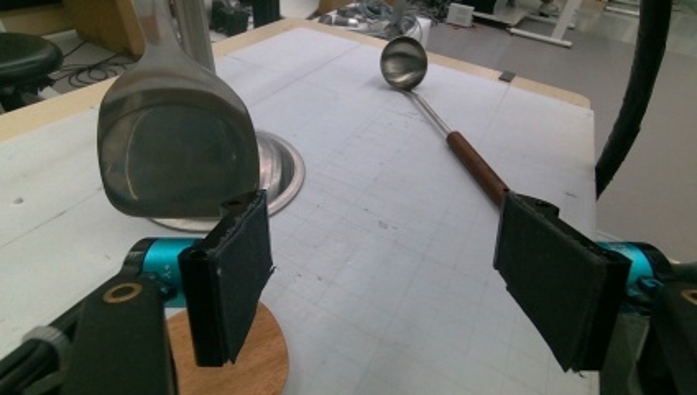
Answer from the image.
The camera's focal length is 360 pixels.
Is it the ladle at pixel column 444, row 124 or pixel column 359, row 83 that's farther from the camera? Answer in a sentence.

Seen from the camera, of the ladle at pixel column 444, row 124 and pixel column 359, row 83 the further one is pixel column 359, row 83.

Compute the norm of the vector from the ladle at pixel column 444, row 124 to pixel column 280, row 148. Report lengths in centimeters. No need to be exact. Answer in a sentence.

The segment joining the ladle at pixel column 444, row 124 and pixel column 280, row 148 has a length of 19 centimeters.

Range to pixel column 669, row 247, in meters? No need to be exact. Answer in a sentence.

Pixel column 669, row 247 appears at a camera distance of 1.17 meters.

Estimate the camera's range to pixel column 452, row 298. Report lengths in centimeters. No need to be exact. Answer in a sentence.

Relative to the camera, pixel column 452, row 298 sits at a depth of 24 centimeters.

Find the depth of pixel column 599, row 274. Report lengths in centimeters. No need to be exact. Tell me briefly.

Pixel column 599, row 274 is at a depth of 7 centimeters.

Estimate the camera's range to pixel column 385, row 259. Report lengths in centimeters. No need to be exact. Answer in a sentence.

The camera sees pixel column 385, row 259 at a depth of 27 centimeters.

